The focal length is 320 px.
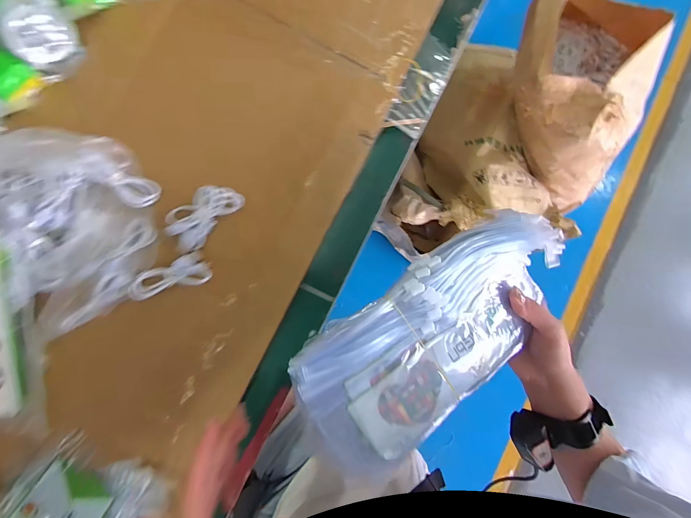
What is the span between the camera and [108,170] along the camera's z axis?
310 mm

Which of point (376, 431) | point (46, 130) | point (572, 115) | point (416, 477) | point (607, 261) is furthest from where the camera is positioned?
point (607, 261)

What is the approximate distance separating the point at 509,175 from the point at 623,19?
37.8 centimetres

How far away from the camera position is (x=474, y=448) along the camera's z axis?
3.348 feet

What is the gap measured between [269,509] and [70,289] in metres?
0.39

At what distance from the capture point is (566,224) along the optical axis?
3.004ft

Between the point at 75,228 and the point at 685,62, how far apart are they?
6.666 ft

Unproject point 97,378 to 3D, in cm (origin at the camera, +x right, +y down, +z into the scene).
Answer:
(-24.4, 11.7, 31.1)

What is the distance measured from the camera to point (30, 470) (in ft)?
1.02

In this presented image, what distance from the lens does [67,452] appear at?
1.035ft

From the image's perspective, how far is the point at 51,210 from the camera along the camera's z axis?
11.92 inches

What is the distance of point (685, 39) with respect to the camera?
4.229 feet

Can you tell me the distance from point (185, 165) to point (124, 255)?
4.58 inches

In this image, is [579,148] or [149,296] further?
[579,148]

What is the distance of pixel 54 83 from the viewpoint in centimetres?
31.3

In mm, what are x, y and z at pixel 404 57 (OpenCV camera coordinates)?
(69, -234, 367)

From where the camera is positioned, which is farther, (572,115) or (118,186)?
(572,115)

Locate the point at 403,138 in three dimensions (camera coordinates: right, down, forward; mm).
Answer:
(69, -143, 375)

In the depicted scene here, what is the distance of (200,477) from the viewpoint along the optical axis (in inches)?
9.54

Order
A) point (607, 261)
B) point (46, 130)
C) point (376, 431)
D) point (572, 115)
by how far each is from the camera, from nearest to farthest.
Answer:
point (376, 431) < point (46, 130) < point (572, 115) < point (607, 261)

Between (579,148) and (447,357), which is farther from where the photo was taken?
(579,148)

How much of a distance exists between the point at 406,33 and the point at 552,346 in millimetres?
375

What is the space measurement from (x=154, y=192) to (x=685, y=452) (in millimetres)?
1795
